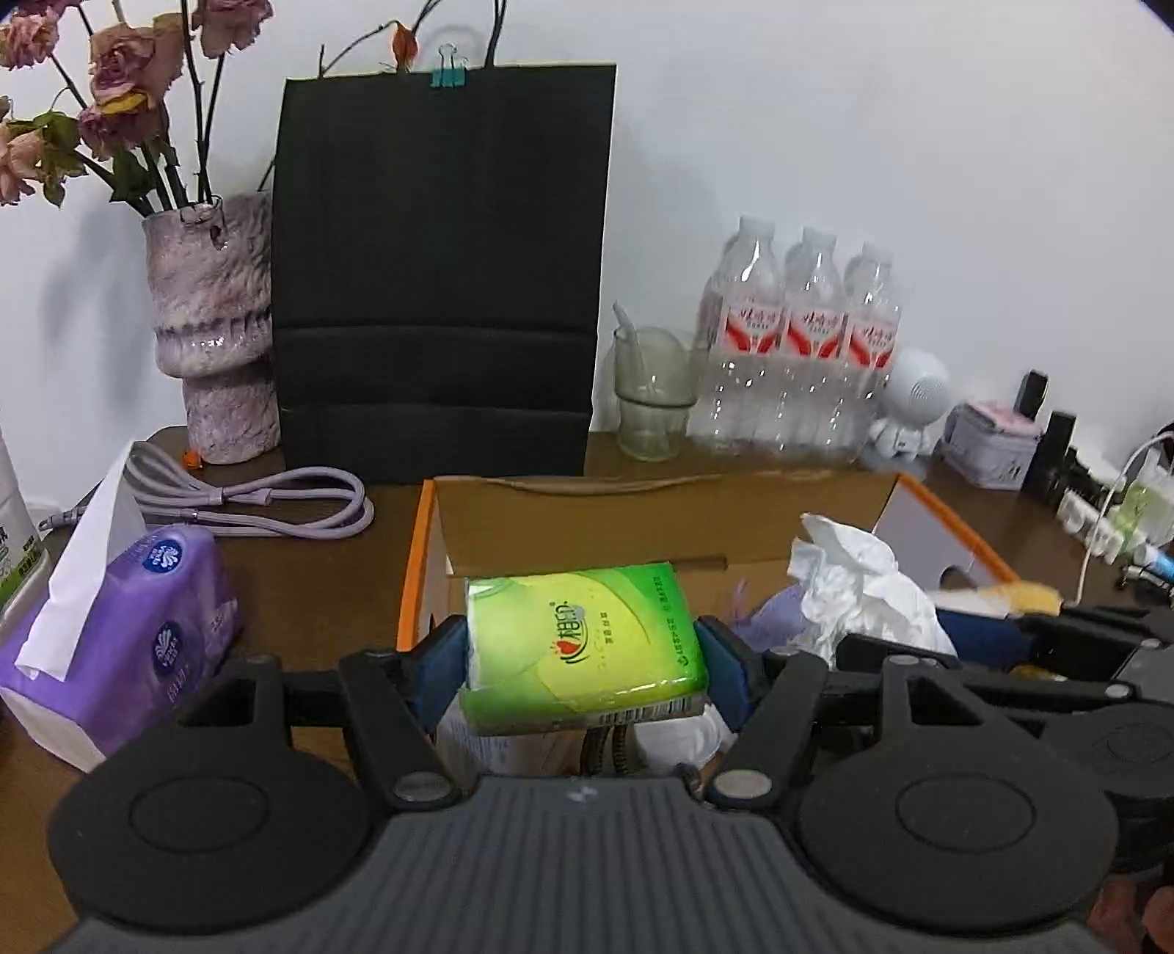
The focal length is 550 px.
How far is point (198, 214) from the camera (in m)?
0.31
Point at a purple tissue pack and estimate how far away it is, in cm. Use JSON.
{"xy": [125, 632], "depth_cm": 17.2}
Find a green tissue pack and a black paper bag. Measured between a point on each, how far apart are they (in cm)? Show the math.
Green tissue pack: at (588, 646), depth ≈ 14.0 cm
Black paper bag: at (441, 272), depth ≈ 36.1 cm
Offset across the image ≈ 22.3 cm
Depth offset = 36.1 − 14.0 = 22.1 cm
Straight-line distance = √(offset across the image² + depth offset²) = √(22.3² + 22.1²) = 31.4 cm
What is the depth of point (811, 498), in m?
0.35
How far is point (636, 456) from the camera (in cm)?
50.3
